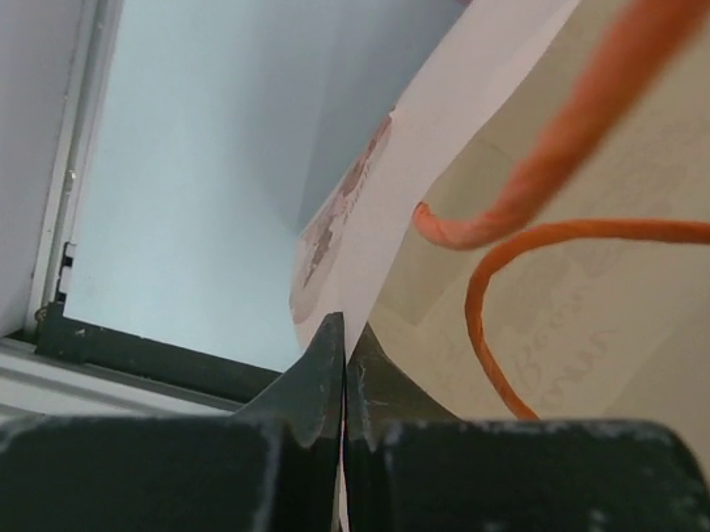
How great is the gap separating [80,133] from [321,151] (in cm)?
18.6

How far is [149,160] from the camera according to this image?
0.364 m

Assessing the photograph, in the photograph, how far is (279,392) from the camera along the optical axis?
9.2cm

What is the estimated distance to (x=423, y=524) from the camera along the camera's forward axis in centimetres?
3.0

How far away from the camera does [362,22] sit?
0.352 m

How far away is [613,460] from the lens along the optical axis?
3.2 centimetres

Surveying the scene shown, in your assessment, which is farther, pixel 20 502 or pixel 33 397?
pixel 33 397

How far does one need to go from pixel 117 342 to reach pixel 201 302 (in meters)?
0.076

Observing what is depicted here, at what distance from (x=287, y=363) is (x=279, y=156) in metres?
0.154

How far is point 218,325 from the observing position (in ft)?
1.256

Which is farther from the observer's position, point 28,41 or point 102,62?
point 102,62

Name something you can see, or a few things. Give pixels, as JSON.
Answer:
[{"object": "brown paper bag", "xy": [583, 328]}]

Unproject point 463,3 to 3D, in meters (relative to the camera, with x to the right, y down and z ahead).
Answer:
(0.075, -0.181, 0.348)

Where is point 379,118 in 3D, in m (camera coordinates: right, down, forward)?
(0.017, -0.104, 0.360)

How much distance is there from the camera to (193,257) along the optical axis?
1.230 feet

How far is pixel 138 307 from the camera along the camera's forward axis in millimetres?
382

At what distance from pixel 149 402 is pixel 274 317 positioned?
0.380ft

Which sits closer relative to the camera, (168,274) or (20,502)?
(20,502)
